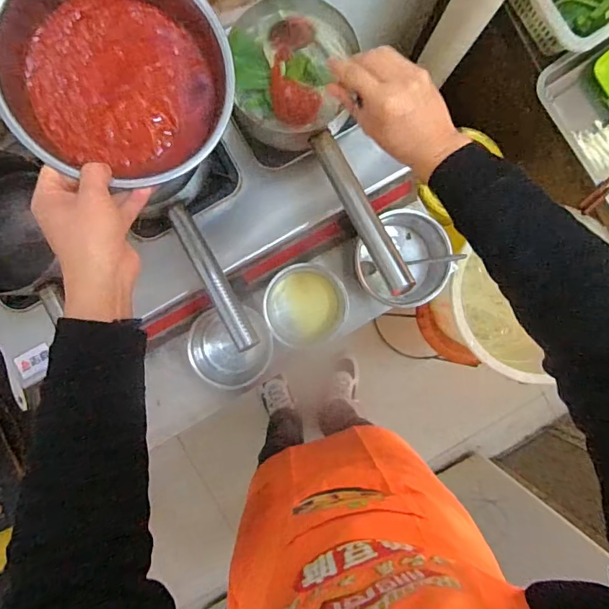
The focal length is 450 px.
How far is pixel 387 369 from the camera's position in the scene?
1.570 meters

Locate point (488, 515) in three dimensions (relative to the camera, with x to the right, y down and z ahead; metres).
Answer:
(0.489, 0.560, 1.204)

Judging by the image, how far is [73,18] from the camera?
1.395 feet

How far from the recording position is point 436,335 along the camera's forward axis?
116.2cm

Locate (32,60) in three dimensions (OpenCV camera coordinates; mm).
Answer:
(-254, -228, 424)

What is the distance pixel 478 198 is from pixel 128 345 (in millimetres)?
350

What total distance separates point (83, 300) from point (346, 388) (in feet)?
3.494

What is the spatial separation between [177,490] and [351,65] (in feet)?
4.731

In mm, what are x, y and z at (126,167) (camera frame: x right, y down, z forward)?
(-174, -135, 444)

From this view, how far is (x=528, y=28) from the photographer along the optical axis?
77.6cm

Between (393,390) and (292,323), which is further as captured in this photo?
(393,390)

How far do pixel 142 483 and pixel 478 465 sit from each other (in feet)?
4.169

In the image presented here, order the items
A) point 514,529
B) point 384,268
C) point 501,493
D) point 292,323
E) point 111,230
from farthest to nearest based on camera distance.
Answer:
point 501,493
point 514,529
point 292,323
point 384,268
point 111,230

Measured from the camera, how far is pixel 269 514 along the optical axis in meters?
0.709

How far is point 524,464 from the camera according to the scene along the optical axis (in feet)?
5.058

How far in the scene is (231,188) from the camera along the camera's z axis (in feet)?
2.203

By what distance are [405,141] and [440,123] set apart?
4.2 cm

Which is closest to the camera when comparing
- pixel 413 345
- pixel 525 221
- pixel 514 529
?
pixel 525 221

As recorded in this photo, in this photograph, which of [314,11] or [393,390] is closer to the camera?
[314,11]

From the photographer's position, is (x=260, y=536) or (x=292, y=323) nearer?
(x=260, y=536)

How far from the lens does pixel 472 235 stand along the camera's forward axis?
45.0cm

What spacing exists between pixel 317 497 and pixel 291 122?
534mm

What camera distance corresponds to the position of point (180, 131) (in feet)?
1.490
